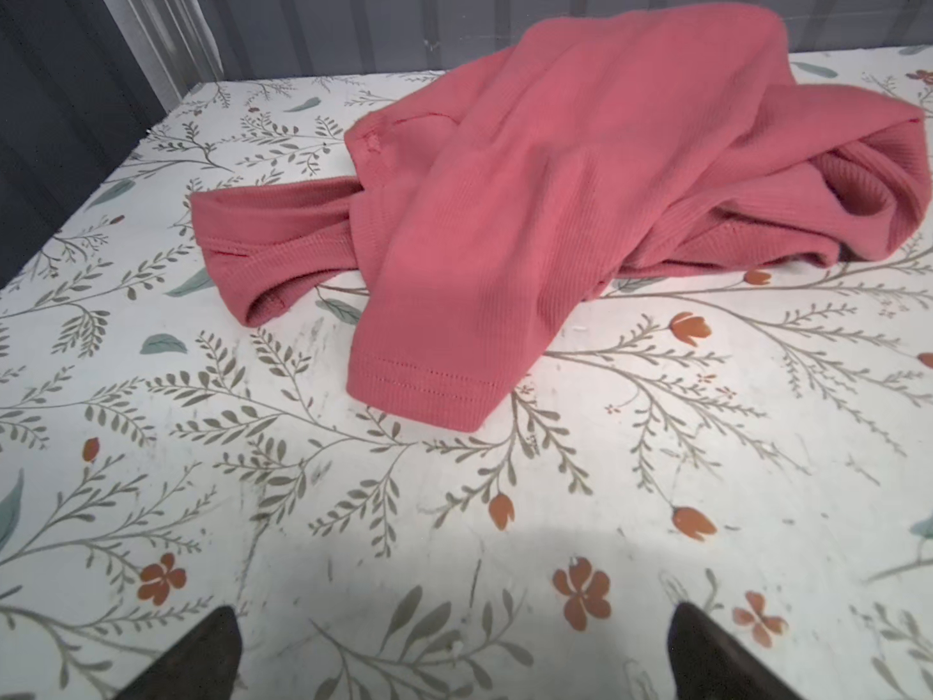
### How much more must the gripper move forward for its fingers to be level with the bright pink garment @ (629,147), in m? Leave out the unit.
0.117

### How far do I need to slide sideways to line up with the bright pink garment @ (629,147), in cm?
right 6.8

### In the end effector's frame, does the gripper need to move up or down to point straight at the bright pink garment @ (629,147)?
up

